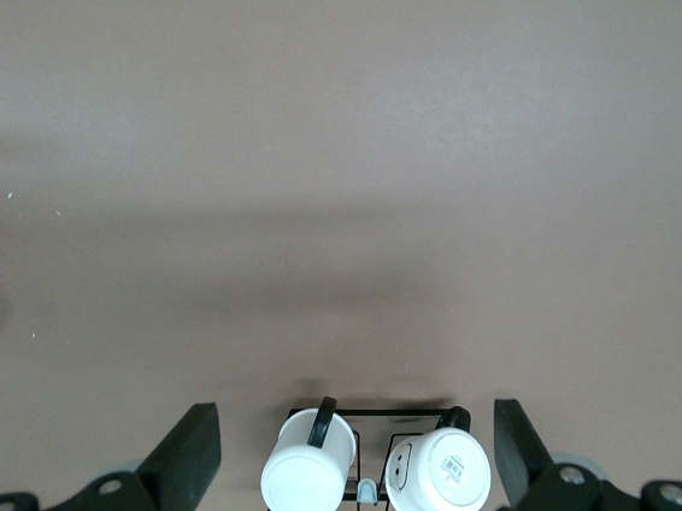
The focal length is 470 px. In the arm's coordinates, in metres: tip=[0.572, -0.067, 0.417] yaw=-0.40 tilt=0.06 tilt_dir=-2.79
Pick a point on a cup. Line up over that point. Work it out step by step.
Cup: pixel (306, 469)
Where the gripper would land: (392, 233)
Error right in the image ≈ -0.084 m
Error up in the image ≈ -0.214 m
Image right, in the arm's axes = (cos(yaw), sin(yaw)) = (cos(-0.40), sin(-0.40)) = (0.921, -0.389)
Image up, in the arm's axes = (-sin(yaw), cos(yaw)) = (0.389, 0.921)
Move = error right × image right + error up × image up = -0.084 × (0.921, -0.389) + (-0.214) × (0.389, 0.921) = (-0.161, -0.164) m
New position = tip + move = (0.572, -0.067) + (-0.161, -0.164) = (0.411, -0.231) m
Length of the move = √((-0.161)² + (-0.164)²) = 0.230 m
Lined up to begin with (within 0.02 m)? 0.230 ≥ 0.02, so no
